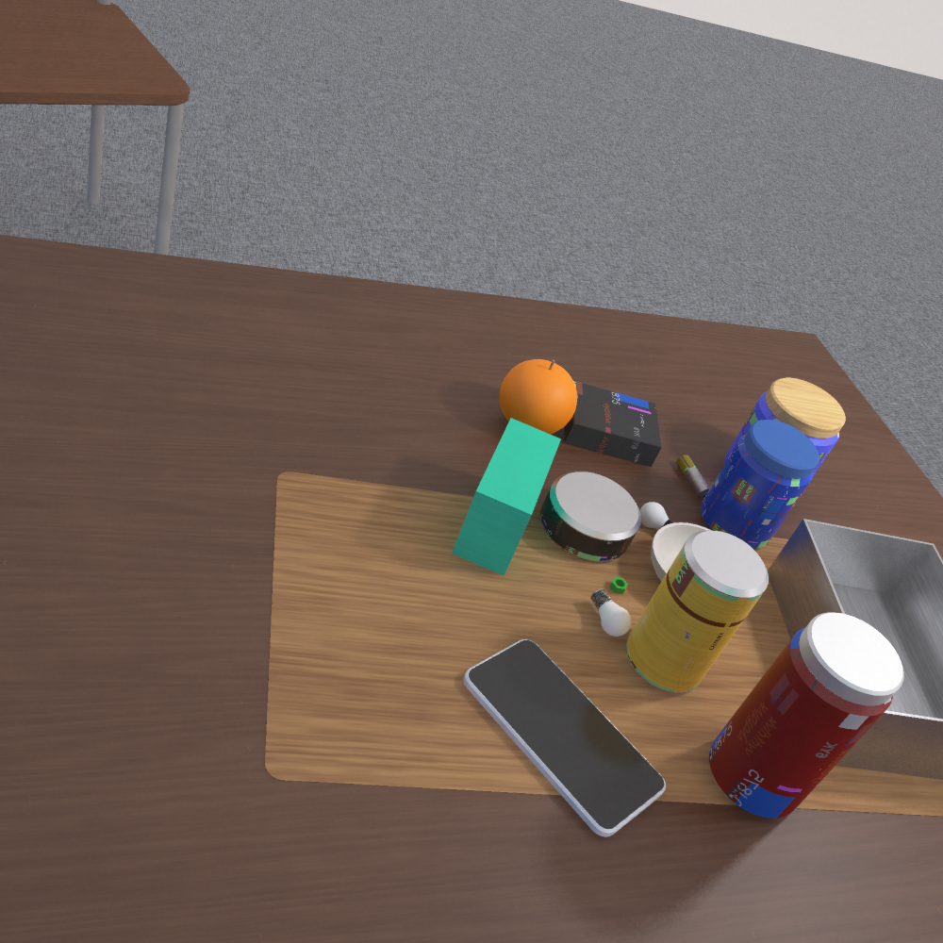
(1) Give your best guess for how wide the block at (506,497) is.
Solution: Looks like 1.8 inches.
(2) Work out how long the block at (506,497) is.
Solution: close to 5.1 inches
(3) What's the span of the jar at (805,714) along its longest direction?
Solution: My estimate is 6.3 inches.
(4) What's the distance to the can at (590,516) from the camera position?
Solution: The camera is 34.5 inches from the can at (590,516).
